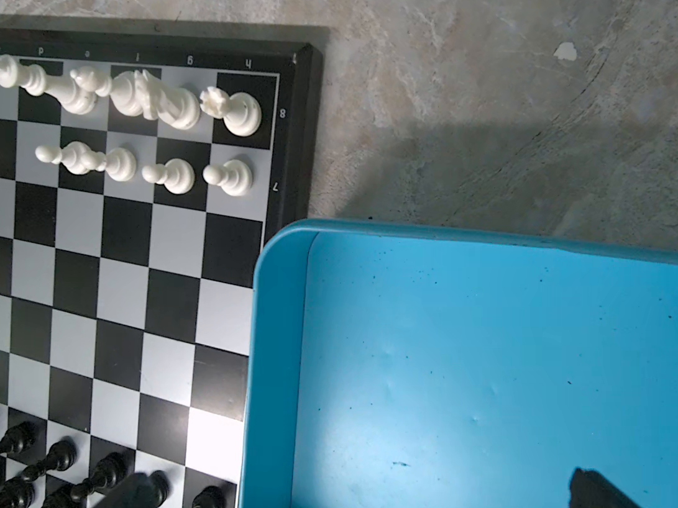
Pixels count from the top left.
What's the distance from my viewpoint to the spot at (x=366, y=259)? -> Somewhere near 20cm.
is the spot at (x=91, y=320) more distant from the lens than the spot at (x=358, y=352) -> Yep
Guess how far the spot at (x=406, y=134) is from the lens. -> It's 19cm away.
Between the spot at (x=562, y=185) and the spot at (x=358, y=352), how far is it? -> Approximately 12cm.
